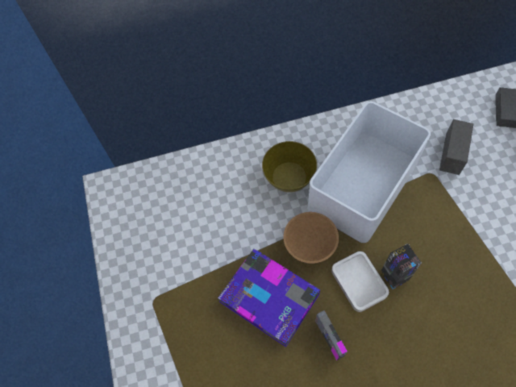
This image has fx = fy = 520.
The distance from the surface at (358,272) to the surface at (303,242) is 9.3 centimetres.
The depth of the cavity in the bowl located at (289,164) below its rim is 4.1 centimetres.
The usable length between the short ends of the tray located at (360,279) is 7.0 centimetres.
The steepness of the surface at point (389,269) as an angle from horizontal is 90°.
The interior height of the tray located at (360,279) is 0.8 centimetres.
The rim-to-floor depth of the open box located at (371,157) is 8.3 centimetres.
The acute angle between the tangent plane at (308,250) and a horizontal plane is 1°.
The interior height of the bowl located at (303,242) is 2.4 centimetres.
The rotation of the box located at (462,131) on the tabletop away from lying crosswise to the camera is 72°.
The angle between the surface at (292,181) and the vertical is 90°.
